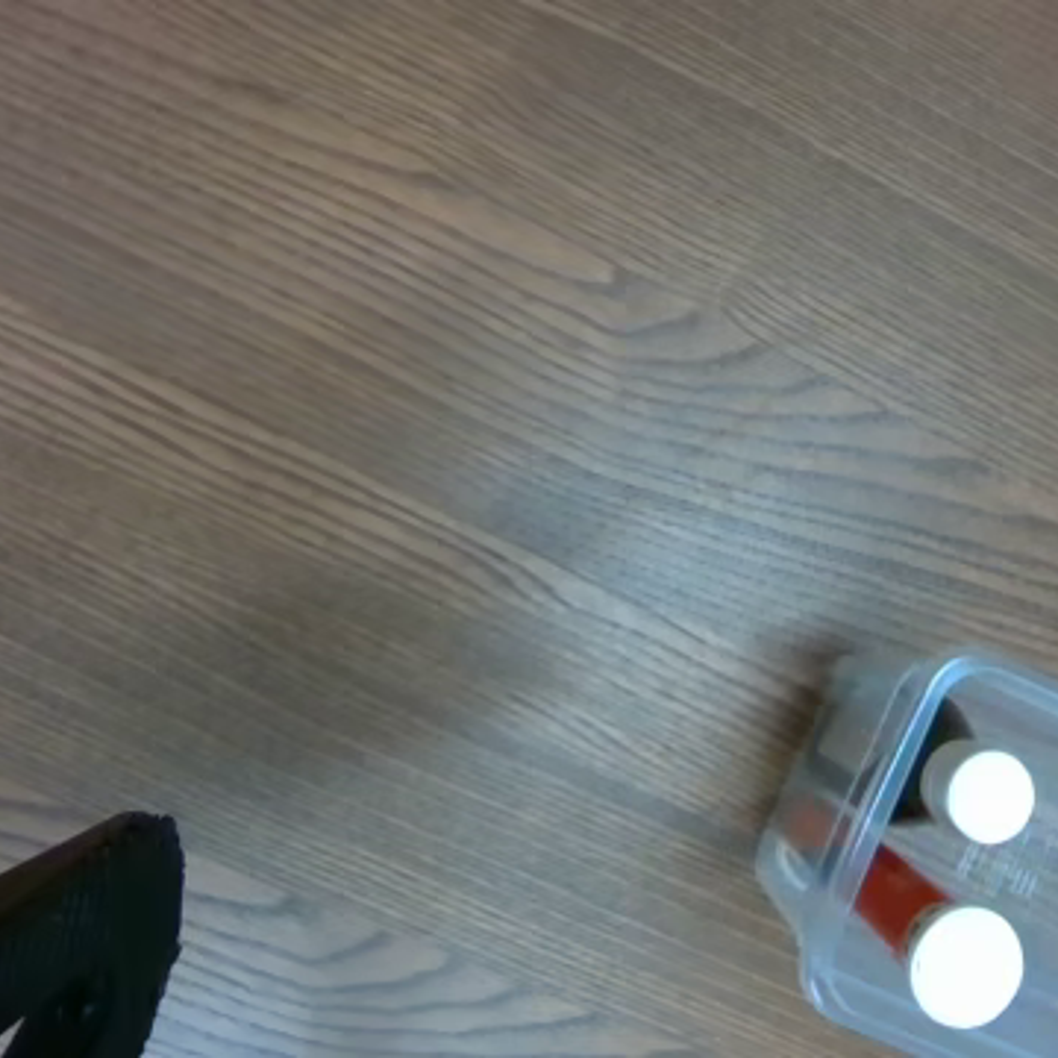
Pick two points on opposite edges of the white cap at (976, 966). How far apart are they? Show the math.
Real size ≈ 3.4 cm
Edge pixels: (909, 966), (1021, 966)
Size in pixels = 1021 - 909 = 112 px
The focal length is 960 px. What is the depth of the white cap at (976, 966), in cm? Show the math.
Depth = focal length · real size / size in pixels = 960 · 3.4 / 112 = 29.1 cm
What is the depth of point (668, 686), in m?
0.40
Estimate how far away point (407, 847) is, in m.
0.38
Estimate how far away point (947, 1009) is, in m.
0.27
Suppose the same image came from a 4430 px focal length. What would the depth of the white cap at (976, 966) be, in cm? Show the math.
Depth = focal length · real size / size in pixels = 4430 · 3.4 / 112 = 134.5 cm
